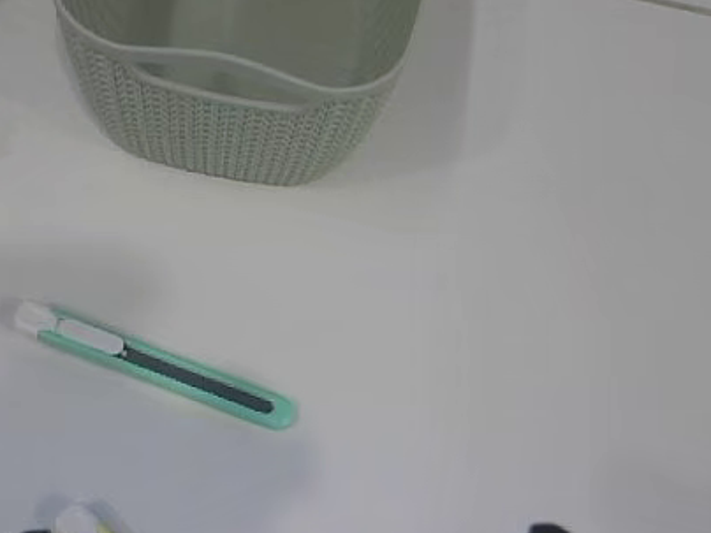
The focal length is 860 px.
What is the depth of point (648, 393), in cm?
41.6
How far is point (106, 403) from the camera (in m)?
0.377
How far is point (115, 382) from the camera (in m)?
0.381
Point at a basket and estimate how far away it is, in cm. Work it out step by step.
Pixel: (233, 80)
Opposite edges: (80, 83), (393, 83)
Apparent size = 393 - 80 = 313 px
Real size ≈ 13.5 cm
Depth = focal length · real size / apparent size = 860 · 13.5 / 313 = 37.1 cm
